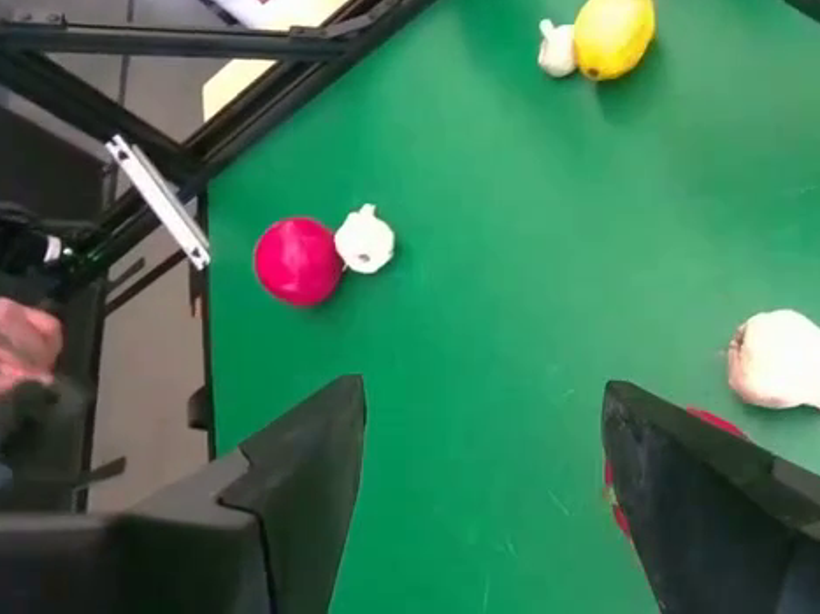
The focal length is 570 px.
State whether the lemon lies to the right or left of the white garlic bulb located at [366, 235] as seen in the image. Right.
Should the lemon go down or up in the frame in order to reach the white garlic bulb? Down.
